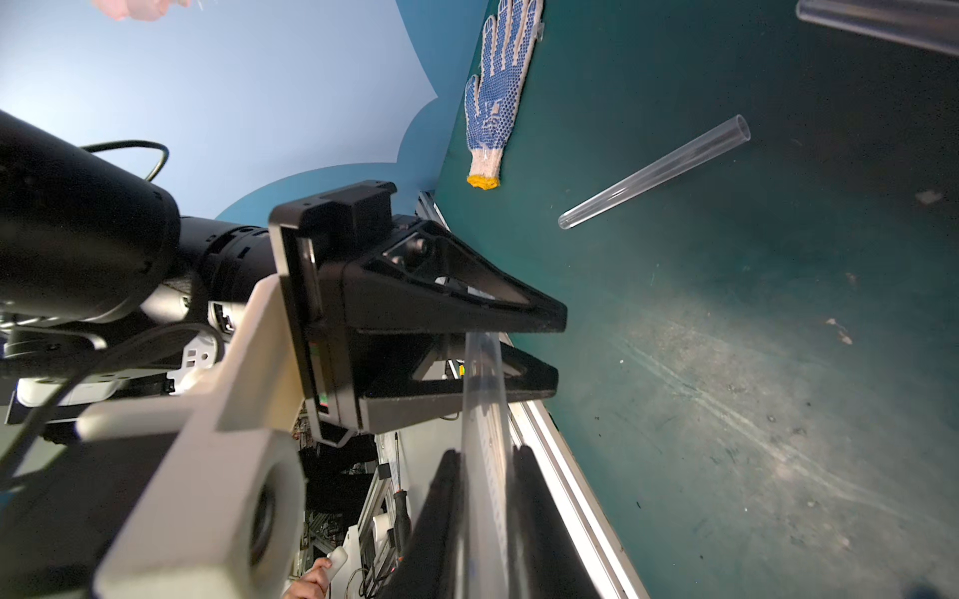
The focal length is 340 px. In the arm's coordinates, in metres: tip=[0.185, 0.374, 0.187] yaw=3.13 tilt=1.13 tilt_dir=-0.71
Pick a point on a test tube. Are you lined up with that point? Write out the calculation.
Test tube: pixel (730, 134)
Spot straight below the gripper: (482, 471)
Offset right in the picture ≈ 0.006 m
Offset up in the picture ≈ 0.148 m
Picture right, in the arm's axes = (cos(yaw), sin(yaw)) = (cos(3.13), sin(3.13)) = (-1.000, 0.012)
Picture up, in the arm's axes = (-sin(yaw), cos(yaw)) = (-0.012, -1.000)
Move = offset right × picture right + offset up × picture up = 0.006 × (-1.000, 0.012) + 0.148 × (-0.012, -1.000) = (-0.008, -0.148) m
Target = tip + move = (0.185, 0.374) + (-0.008, -0.148) = (0.177, 0.226) m
Distance to move = √((-0.008)² + (-0.148)²) = 0.148 m
Lined up (within 0.02 m)? 0.148 ≥ 0.02, so no
